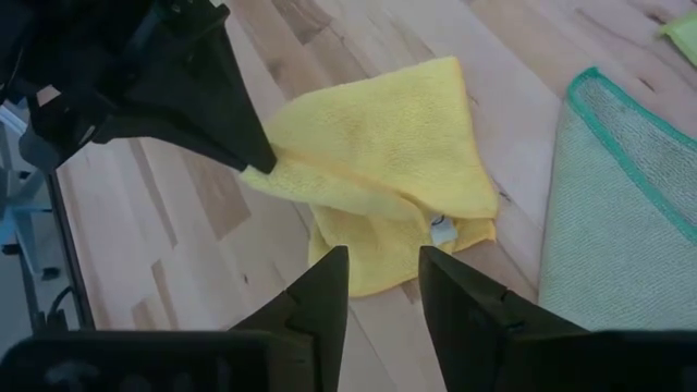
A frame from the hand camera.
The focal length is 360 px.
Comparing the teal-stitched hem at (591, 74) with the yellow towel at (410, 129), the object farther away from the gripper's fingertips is the teal-stitched hem.
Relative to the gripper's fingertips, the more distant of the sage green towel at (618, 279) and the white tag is the sage green towel.
